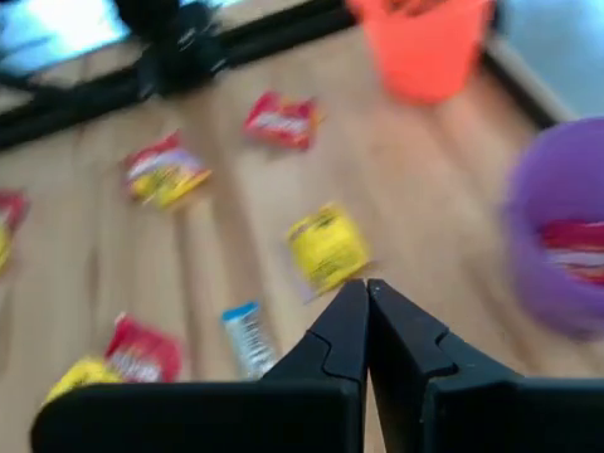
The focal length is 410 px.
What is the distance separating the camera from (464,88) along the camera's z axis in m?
0.476

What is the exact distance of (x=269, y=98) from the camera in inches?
19.59

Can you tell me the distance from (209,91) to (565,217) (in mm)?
473

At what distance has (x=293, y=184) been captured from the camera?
45.9 cm

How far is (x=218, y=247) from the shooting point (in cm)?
43.8

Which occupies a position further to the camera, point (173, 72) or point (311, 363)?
point (173, 72)

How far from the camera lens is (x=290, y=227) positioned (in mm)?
429

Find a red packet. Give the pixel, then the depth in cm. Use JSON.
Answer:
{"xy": [595, 247], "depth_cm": 30.9}

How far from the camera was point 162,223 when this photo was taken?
0.474 meters

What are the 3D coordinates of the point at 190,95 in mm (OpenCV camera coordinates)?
(-157, -187, 592)

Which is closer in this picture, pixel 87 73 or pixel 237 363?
pixel 237 363

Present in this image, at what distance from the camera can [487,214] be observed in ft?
1.251

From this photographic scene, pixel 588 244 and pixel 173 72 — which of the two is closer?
pixel 588 244

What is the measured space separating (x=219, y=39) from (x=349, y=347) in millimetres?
631

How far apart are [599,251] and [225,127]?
432 mm

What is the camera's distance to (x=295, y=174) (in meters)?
0.467

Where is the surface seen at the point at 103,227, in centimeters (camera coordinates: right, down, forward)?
(-23.0, 0.1, 49.2)

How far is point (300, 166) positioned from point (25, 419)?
35.8cm
